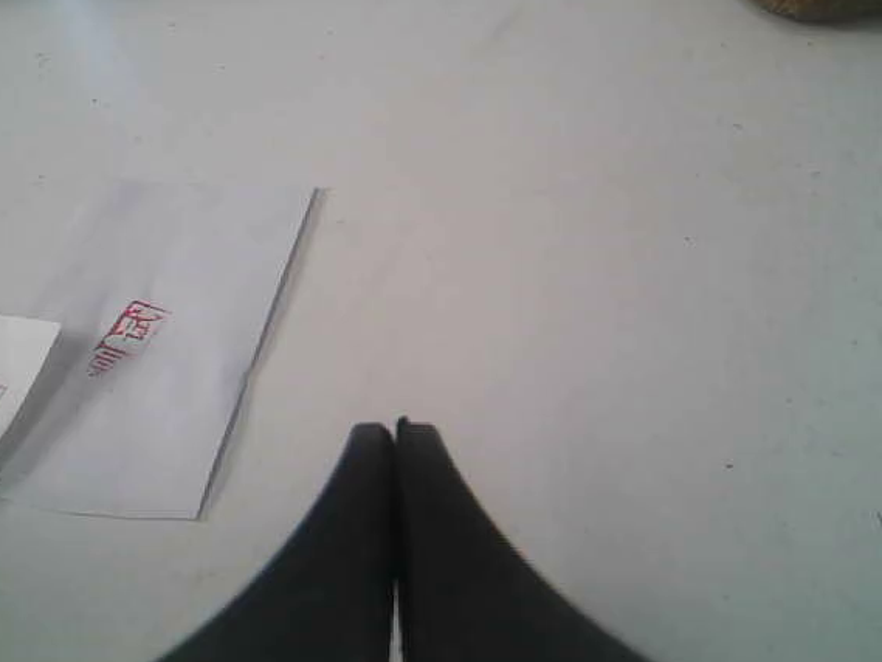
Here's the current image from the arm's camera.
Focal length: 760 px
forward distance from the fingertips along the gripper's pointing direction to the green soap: not visible
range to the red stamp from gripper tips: 194 mm
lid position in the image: not visible
